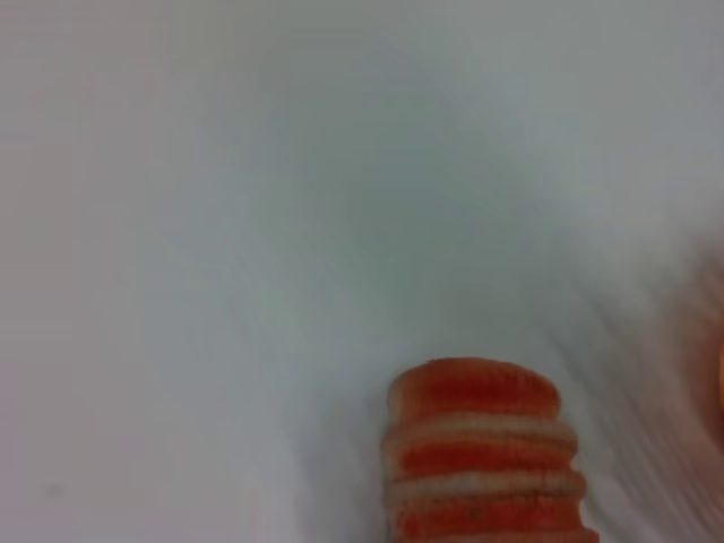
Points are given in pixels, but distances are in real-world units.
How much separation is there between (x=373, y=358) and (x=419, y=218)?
0.207ft

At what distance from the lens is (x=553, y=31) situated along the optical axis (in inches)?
13.43

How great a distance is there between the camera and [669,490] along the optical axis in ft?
0.804

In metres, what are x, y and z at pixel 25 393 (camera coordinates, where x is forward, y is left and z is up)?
(0.210, 0.099, -0.036)

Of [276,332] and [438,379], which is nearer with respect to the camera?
[438,379]

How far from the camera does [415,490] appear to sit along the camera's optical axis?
7.38 inches

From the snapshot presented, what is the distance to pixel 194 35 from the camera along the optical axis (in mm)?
287

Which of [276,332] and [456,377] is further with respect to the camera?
[276,332]

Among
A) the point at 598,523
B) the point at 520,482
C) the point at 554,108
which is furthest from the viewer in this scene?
the point at 554,108

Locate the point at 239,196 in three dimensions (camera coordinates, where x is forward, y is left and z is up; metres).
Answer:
(0.258, 0.043, 0.029)

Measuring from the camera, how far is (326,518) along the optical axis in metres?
0.214

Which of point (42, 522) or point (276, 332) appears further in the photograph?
point (276, 332)

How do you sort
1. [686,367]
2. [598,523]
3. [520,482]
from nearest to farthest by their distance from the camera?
1. [520,482]
2. [598,523]
3. [686,367]

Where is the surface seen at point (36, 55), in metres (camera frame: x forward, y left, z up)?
(0.265, 0.121, 0.083)

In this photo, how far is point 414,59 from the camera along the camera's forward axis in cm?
31.1

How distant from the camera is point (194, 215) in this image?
0.821ft

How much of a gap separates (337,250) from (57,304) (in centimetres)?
9.8

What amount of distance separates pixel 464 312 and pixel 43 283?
0.146m

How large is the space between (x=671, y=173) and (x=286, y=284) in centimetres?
18.8

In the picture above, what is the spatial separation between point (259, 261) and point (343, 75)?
0.325 feet

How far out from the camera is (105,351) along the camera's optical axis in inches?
8.71

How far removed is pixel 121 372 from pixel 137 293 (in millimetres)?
28

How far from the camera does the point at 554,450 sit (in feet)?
0.655
